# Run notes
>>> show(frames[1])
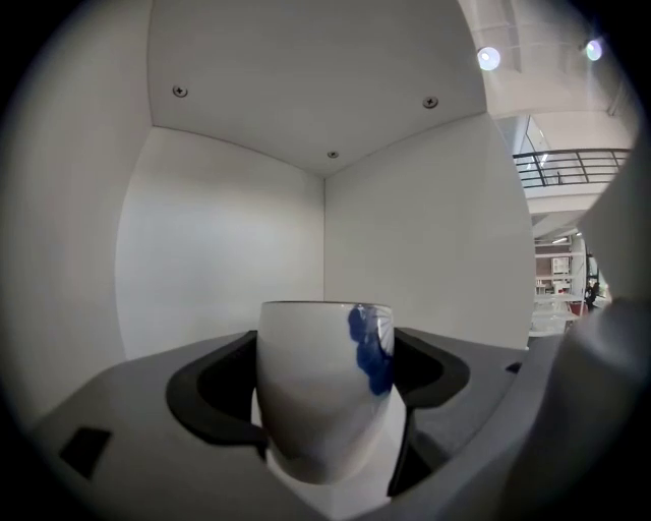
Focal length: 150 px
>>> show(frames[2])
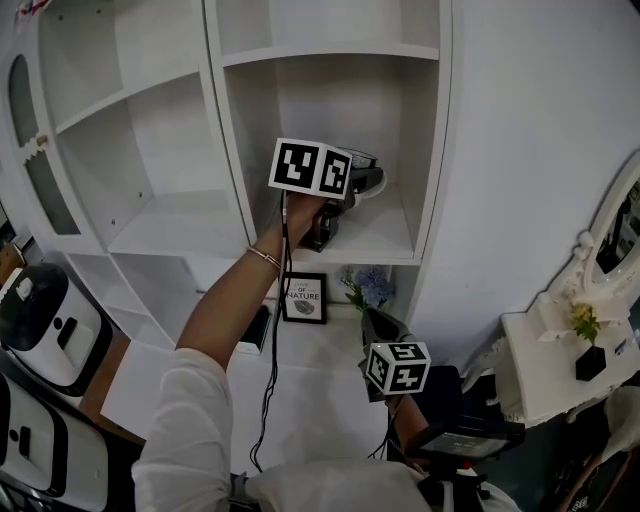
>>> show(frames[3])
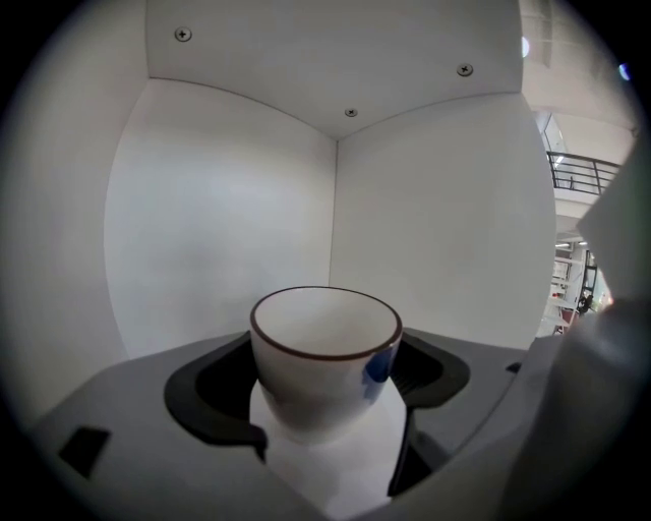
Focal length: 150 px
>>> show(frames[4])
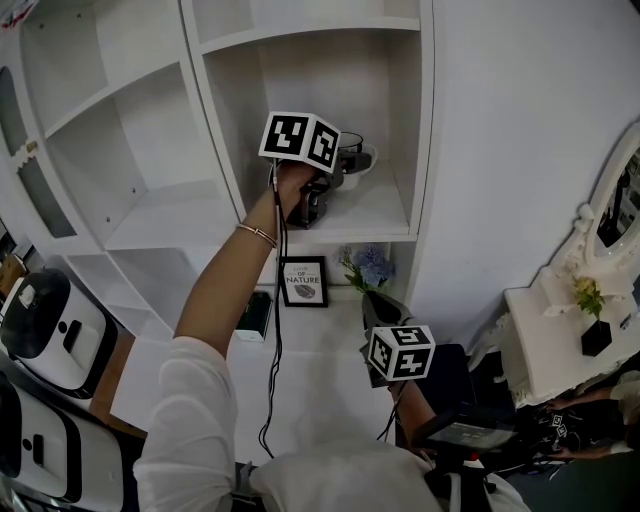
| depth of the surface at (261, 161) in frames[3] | 14.4 centimeters |
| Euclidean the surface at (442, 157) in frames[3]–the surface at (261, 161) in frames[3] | 18.6 centimeters |
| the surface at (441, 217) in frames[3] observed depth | 11.9 centimeters |
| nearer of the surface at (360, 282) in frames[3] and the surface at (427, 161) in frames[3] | The surface at (427, 161) in frames[3] |
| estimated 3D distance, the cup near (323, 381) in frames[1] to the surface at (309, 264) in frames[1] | 18.2 centimeters |
